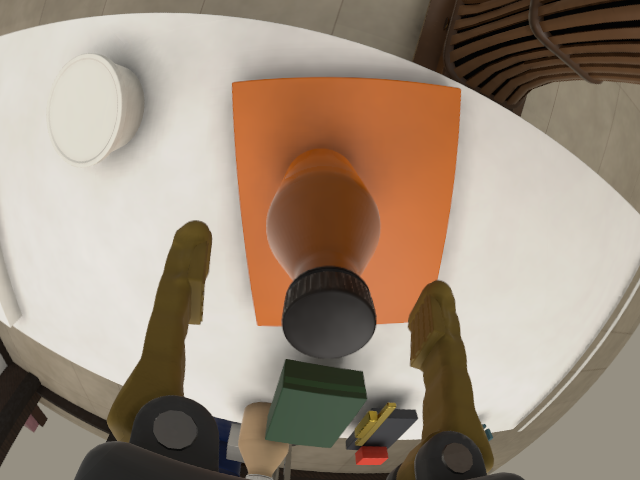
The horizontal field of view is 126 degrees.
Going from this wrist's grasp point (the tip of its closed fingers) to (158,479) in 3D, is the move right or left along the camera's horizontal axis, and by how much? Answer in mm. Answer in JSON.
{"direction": "left", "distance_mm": 22}

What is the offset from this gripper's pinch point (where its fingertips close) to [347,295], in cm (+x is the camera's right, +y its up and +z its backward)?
(0.9, 0.1, 4.7)

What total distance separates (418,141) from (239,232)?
0.221 metres

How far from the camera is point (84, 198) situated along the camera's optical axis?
30.7 centimetres

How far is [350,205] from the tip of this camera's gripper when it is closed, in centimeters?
3.8

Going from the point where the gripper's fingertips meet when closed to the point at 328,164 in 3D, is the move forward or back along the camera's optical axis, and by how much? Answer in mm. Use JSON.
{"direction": "forward", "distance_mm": 43}

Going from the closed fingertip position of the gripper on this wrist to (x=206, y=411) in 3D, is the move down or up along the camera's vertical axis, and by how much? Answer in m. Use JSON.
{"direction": "down", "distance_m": 0.018}

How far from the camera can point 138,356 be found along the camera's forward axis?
43.3 cm

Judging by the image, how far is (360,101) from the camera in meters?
0.242

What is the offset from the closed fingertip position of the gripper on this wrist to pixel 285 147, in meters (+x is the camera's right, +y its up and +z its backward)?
(-0.031, 0.104, -0.125)

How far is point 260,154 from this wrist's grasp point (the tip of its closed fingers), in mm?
170

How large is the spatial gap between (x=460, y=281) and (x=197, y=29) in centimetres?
45.0

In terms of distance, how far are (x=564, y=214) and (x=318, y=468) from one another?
9.536 ft

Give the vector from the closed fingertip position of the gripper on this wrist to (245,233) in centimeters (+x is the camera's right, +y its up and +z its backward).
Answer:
(-7.7, 2.4, -16.1)

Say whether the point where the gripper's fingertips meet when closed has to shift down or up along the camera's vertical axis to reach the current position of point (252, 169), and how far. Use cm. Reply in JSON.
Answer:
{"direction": "up", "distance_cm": 8.5}

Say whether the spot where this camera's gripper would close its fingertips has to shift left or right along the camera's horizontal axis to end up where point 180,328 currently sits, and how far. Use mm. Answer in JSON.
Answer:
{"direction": "left", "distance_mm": 38}

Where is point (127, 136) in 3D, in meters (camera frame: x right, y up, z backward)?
(-0.213, 0.114, -0.258)

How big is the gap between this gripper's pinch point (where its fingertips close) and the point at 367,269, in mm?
189

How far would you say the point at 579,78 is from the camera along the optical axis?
41.5 centimetres

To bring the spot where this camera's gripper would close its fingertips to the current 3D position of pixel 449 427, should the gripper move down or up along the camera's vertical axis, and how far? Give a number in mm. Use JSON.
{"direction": "down", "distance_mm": 35}
